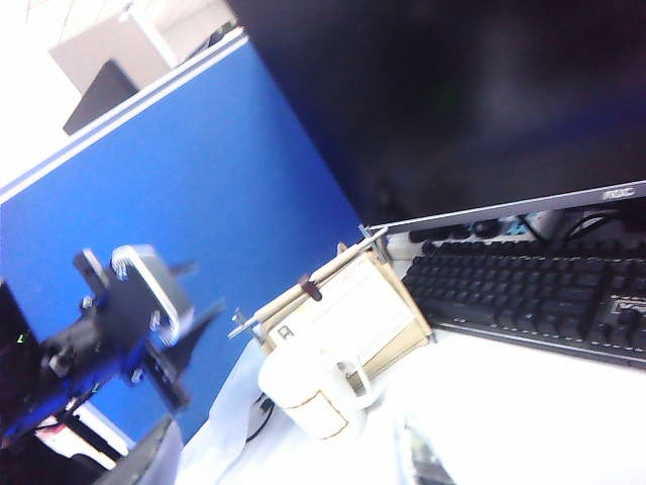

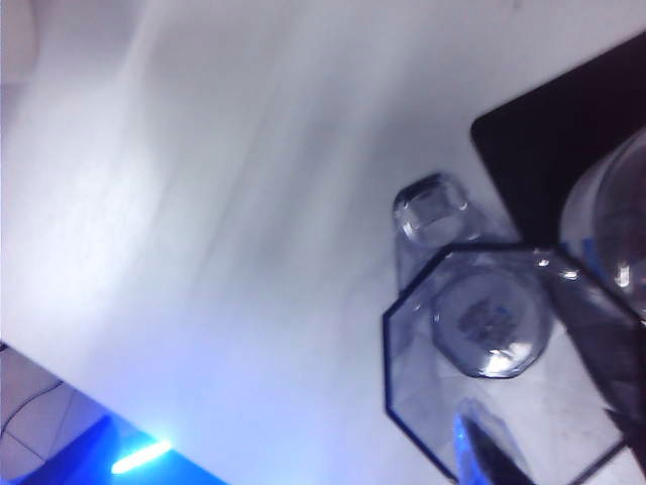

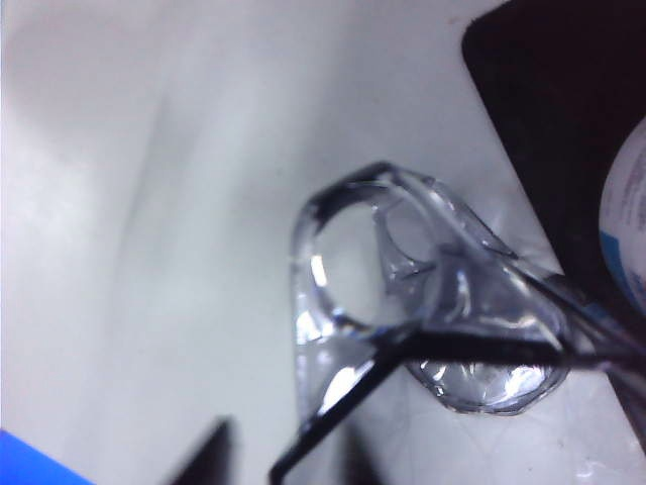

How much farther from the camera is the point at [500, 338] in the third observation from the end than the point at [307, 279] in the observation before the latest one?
26.5 cm

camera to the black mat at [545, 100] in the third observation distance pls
~14.4 cm

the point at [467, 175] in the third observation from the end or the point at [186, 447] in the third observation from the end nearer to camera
the point at [467, 175] in the third observation from the end

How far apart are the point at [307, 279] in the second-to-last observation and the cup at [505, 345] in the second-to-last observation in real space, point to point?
~11.2 cm

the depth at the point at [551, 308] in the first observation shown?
~48.2 cm

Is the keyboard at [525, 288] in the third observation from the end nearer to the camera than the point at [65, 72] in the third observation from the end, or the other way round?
the keyboard at [525, 288] in the third observation from the end

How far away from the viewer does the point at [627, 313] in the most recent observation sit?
~14.9 cm

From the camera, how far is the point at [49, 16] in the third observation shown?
~18.8 cm

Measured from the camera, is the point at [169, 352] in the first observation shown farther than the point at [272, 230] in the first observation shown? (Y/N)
N

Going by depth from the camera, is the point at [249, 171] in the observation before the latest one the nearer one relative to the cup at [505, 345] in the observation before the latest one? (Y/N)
N

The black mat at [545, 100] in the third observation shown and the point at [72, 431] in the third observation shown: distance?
~25.3 cm

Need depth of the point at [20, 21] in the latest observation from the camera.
~19.2 cm

